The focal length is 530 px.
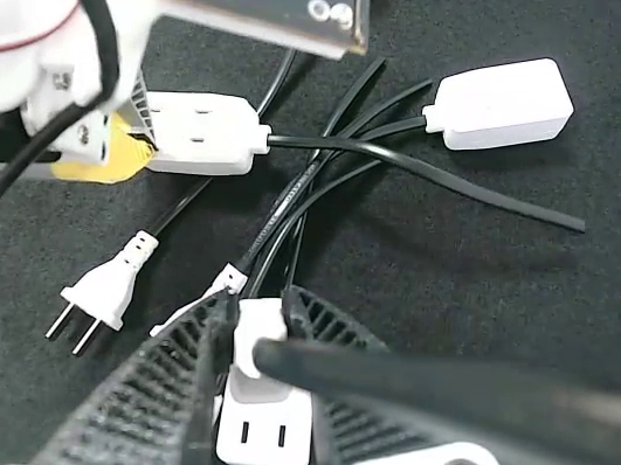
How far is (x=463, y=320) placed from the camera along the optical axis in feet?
0.656

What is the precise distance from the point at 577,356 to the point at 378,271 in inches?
3.01

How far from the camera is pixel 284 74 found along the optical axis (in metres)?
0.240

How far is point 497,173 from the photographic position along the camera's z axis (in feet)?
0.737

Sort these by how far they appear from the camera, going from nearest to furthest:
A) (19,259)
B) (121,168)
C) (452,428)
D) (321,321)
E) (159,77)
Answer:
1. (452,428)
2. (321,321)
3. (121,168)
4. (19,259)
5. (159,77)

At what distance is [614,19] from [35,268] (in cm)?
28.3

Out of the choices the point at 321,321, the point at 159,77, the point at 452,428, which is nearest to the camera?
the point at 452,428

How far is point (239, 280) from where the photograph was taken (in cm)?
18.9

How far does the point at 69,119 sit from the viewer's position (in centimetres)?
12.2

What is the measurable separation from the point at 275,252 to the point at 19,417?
0.109 m

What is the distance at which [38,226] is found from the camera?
21.8cm

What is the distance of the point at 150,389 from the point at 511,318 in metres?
0.146

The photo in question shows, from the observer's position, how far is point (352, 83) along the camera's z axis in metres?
0.245

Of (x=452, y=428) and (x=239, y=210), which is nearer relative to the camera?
(x=452, y=428)

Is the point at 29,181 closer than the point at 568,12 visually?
Yes

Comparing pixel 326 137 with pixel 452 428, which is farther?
pixel 326 137

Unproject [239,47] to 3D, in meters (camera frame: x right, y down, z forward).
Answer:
(-0.034, -0.089, 0.254)

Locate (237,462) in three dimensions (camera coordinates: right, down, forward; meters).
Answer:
(-0.022, 0.071, 0.164)

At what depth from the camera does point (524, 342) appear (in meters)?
0.196

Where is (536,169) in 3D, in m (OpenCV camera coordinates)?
(0.094, -0.026, 0.225)

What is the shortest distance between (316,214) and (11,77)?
0.416ft

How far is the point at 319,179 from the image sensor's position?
0.222m

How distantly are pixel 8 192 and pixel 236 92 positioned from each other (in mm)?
108
